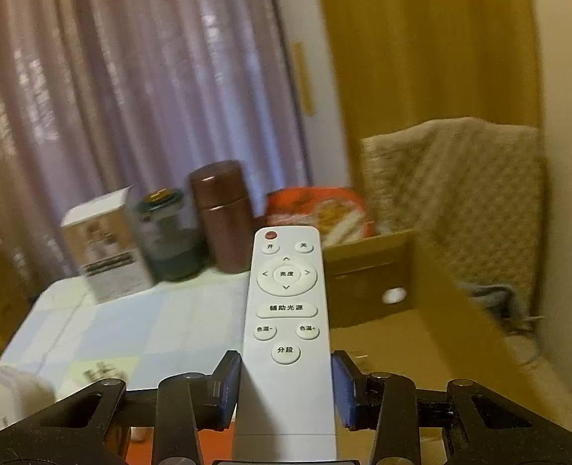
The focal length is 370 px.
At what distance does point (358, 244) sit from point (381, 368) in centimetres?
15.9

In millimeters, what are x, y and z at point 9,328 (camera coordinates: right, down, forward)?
(-1051, 335, 1093)

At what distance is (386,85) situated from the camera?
0.69 m

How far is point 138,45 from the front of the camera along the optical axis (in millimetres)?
1338

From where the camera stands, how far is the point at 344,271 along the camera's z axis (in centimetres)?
47.2

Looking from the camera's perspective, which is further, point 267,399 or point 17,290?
point 17,290

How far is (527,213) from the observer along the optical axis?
72.9 cm

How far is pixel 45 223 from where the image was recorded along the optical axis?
161.1 centimetres

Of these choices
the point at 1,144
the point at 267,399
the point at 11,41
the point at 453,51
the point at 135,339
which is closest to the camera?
the point at 267,399

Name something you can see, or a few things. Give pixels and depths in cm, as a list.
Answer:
- white remote (287, 319): 14.8 cm

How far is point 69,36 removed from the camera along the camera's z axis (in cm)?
122.5

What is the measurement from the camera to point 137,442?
386 mm

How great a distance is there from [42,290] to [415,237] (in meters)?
2.03

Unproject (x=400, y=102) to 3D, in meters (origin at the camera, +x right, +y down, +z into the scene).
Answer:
(0.230, -0.267, 0.703)

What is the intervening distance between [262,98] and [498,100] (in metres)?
1.02

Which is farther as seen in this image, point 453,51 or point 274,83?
point 274,83

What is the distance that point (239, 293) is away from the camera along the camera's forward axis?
64.7 centimetres

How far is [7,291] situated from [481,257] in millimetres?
1584
